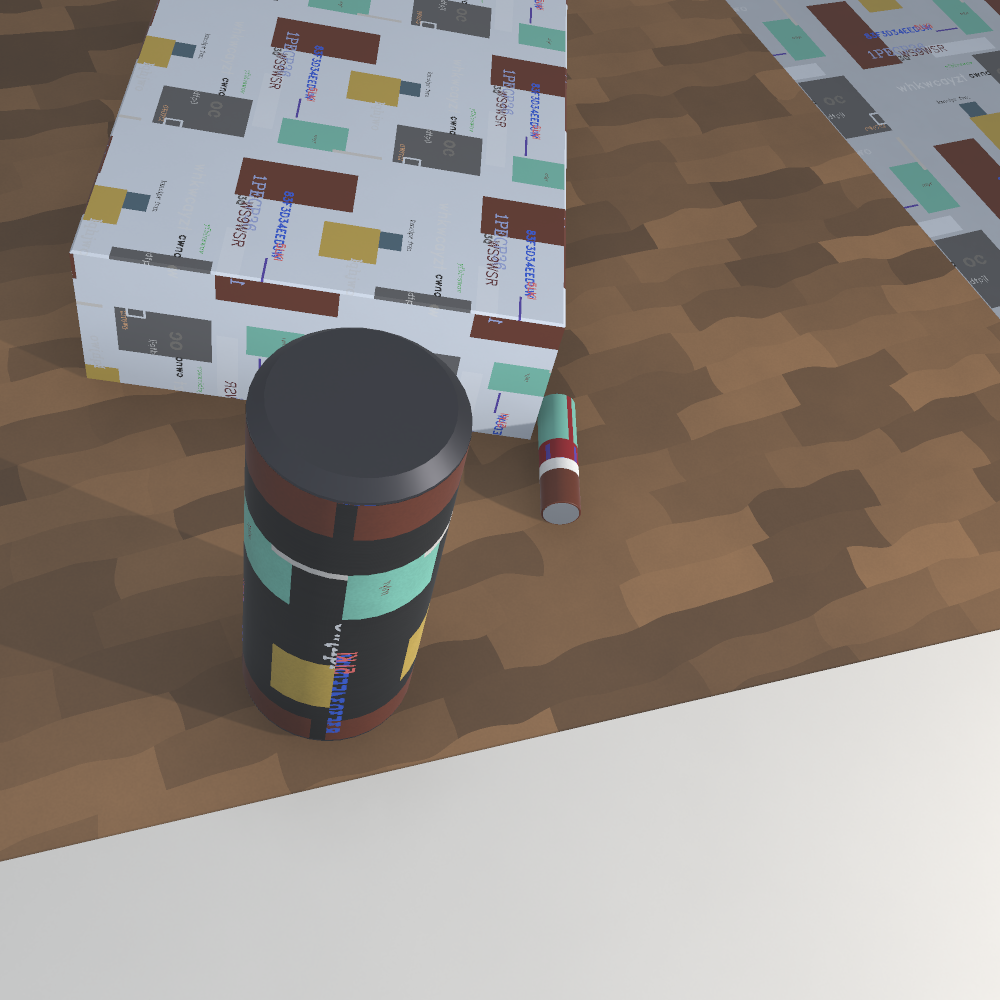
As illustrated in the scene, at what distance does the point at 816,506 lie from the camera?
1.538 ft

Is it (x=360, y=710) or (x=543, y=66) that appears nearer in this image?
(x=360, y=710)

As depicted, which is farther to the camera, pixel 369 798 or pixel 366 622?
pixel 369 798

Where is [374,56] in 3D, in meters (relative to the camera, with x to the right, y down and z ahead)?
(-0.049, -0.172, 0.480)

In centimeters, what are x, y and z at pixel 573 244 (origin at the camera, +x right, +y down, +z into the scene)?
(3.2, -11.0, 53.0)

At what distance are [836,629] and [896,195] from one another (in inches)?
60.78

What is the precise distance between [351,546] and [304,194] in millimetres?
185

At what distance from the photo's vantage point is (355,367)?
0.292m

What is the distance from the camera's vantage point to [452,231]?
0.430 metres

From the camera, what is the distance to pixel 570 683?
0.406 metres

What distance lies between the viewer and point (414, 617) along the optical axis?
335mm

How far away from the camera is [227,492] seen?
0.426 meters

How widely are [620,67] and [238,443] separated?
301 mm

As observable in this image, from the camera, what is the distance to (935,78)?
6.645 ft

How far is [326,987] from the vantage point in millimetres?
338

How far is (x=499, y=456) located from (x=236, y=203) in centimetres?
12.8

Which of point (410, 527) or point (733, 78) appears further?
point (733, 78)
